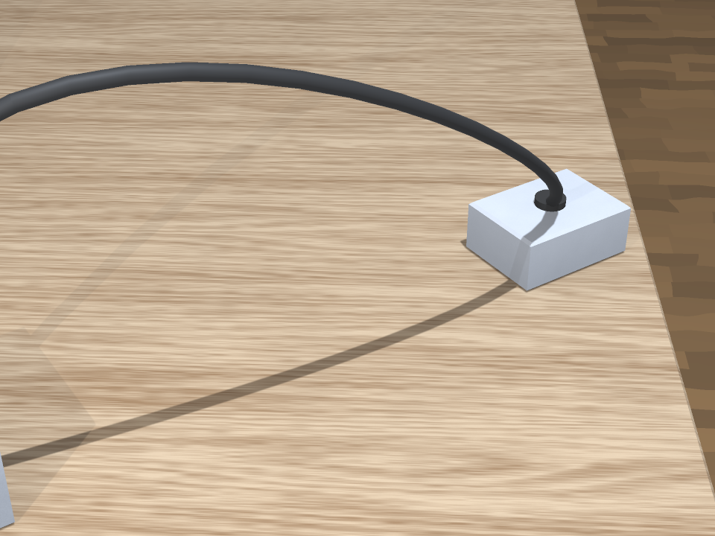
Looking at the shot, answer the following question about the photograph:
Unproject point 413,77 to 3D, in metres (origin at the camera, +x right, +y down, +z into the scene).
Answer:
(0.049, -0.166, 1.088)

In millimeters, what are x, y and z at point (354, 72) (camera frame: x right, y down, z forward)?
(-2, -172, 1097)

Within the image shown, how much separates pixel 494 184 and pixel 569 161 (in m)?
0.070

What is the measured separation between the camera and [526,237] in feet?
2.624

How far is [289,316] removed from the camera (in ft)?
2.596

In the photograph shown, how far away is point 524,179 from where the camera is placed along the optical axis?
93.9 cm

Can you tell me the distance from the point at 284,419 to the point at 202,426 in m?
0.046

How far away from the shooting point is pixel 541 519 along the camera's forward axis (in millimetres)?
643

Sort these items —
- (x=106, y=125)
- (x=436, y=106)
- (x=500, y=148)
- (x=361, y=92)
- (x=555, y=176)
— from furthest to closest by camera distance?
(x=106, y=125) → (x=555, y=176) → (x=500, y=148) → (x=436, y=106) → (x=361, y=92)

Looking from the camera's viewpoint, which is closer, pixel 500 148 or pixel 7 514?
pixel 7 514

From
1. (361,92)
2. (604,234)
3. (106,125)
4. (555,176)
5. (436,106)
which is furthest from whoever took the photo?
(106,125)

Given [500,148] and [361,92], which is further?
[500,148]

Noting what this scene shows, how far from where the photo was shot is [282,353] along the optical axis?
0.760 m

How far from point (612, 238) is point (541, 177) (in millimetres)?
113

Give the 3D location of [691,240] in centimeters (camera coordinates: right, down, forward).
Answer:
(60.2, -5.0, 224.5)

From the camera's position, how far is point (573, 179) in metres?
0.862

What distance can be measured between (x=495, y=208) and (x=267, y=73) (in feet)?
0.993

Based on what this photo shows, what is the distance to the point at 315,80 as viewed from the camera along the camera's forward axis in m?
0.578

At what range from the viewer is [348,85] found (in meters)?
0.591

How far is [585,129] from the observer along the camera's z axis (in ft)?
3.301

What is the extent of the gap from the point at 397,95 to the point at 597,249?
0.272 meters

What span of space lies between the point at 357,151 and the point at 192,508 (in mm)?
401

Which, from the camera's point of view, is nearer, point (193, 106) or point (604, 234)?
point (604, 234)
